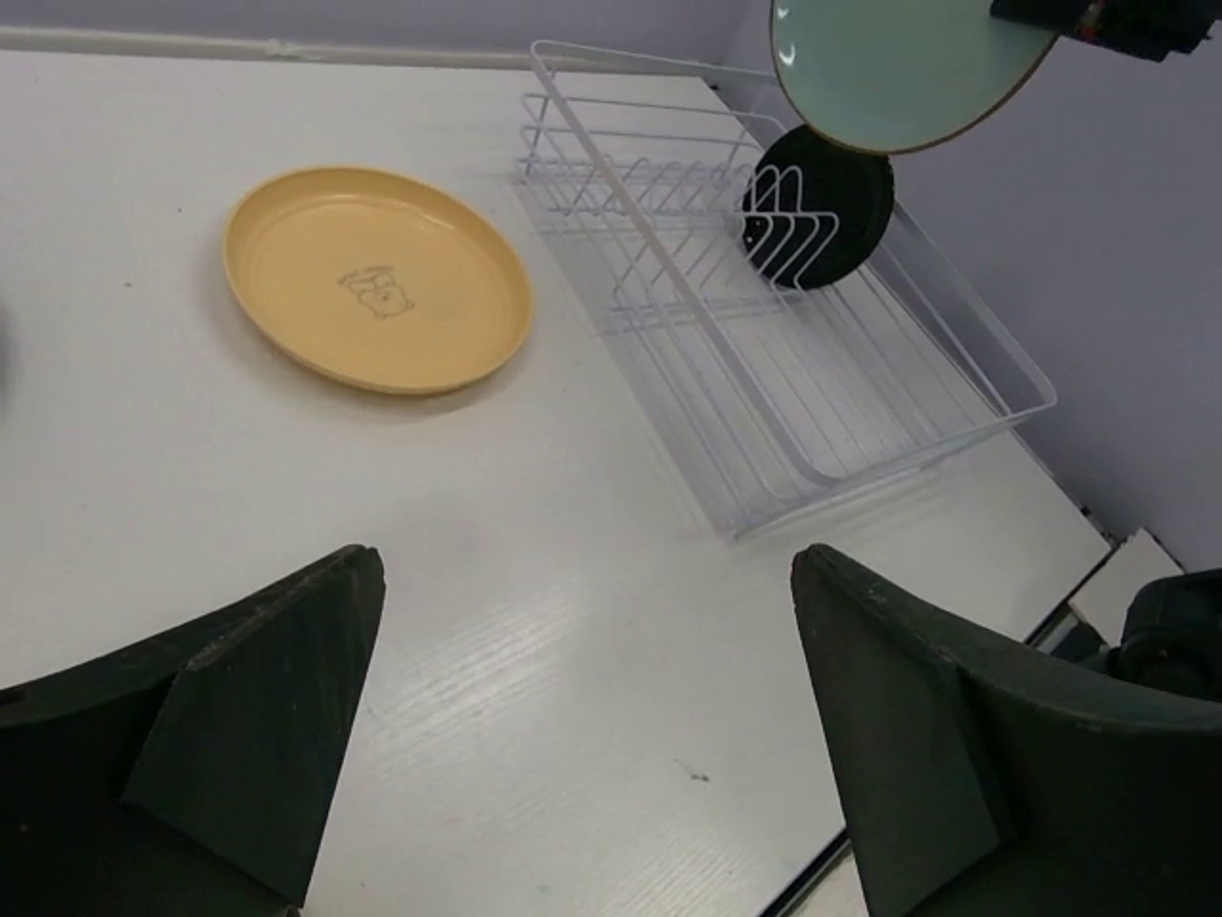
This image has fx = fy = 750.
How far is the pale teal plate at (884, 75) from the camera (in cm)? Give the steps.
Actual size ≈ 16.4 cm
Edges: (779, 77), (1026, 77)
Size in the image = 1026 − 779 = 247 px
Distance from the camera = focal length × actual size ÷ size in the image = 750 × 16.4 ÷ 247 = 49.8 cm
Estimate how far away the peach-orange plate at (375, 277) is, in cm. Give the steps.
Actual size ≈ 19.5 cm
Edges: (235, 209), (515, 349)
Size in the image = √((515 − 235)² + (349 − 209)²) = 313 px
Distance from the camera = focal length × actual size ÷ size in the image = 750 × 19.5 ÷ 313 = 46.7 cm
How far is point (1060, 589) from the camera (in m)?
0.649
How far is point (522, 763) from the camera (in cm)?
38.0
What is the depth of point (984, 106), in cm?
43.9
